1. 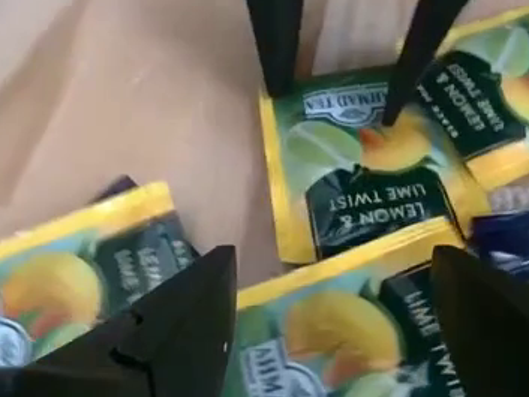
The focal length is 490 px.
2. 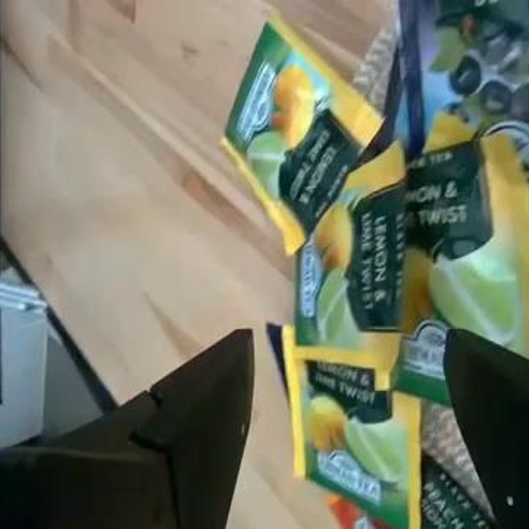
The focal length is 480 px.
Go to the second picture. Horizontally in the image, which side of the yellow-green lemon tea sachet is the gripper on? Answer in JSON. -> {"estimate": "left"}
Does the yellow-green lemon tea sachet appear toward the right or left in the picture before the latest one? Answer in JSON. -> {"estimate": "right"}
